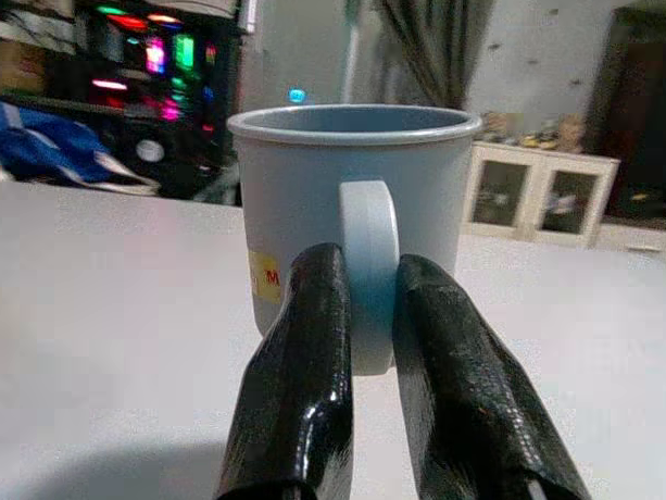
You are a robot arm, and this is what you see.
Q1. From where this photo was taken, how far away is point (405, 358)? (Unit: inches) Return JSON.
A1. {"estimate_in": 3.1}

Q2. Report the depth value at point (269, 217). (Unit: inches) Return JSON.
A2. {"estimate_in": 5.4}

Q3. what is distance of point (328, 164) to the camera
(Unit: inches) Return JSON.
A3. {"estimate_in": 4.6}

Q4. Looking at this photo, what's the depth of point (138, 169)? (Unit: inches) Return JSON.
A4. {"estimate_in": 38.5}

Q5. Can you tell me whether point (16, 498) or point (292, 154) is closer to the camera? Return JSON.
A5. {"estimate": "point (292, 154)"}

